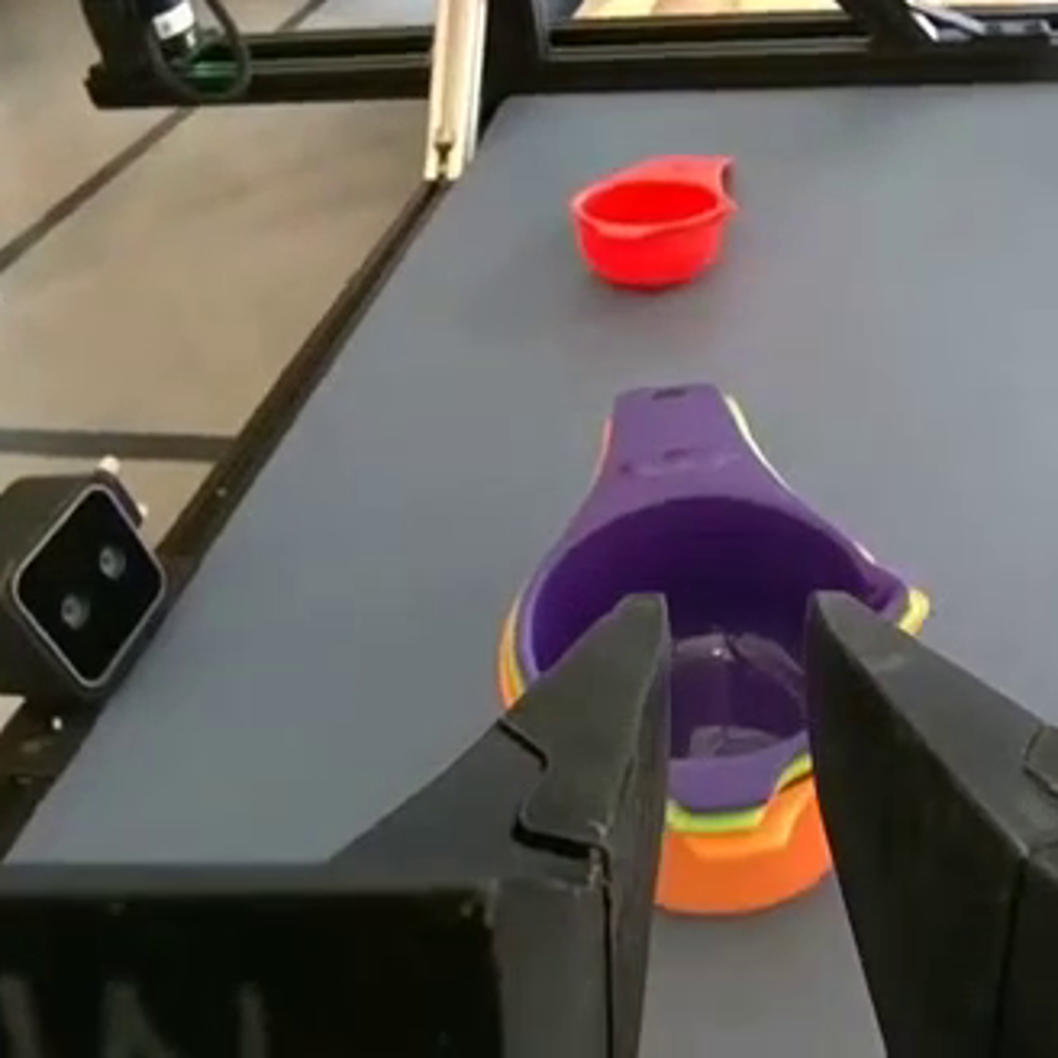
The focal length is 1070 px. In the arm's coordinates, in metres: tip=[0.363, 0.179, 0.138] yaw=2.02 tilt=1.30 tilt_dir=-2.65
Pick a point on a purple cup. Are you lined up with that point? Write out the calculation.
Purple cup: at (698, 624)
Going straight down, the gripper lands: below the image
Error right in the image ≈ -0.013 m
Error up in the image ≈ 0.113 m
Image right, in the arm's axes = (cos(yaw), sin(yaw)) = (cos(2.02), sin(2.02)) = (-0.434, 0.901)
Image up, in the arm's axes = (-sin(yaw), cos(yaw)) = (-0.901, -0.434)
Move = error right × image right + error up × image up = -0.013 × (-0.434, 0.901) + 0.113 × (-0.901, -0.434) = (-0.096, -0.061) m
New position = tip + move = (0.363, 0.179) + (-0.096, -0.061) = (0.267, 0.118) m
Distance to move = √((-0.096)² + (-0.061)²) = 0.114 m
Lined up (within 0.02 m)? 0.114 ≥ 0.02, so no
